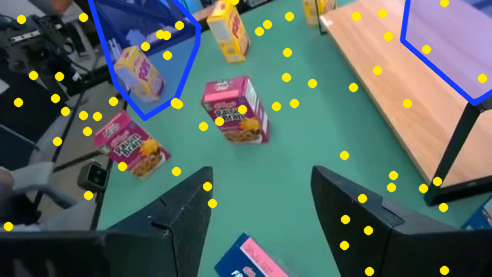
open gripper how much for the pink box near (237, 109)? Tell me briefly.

Just about 79 millimeters.

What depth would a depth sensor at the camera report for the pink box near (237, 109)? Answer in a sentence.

It's roughly 366 millimeters from the lens.

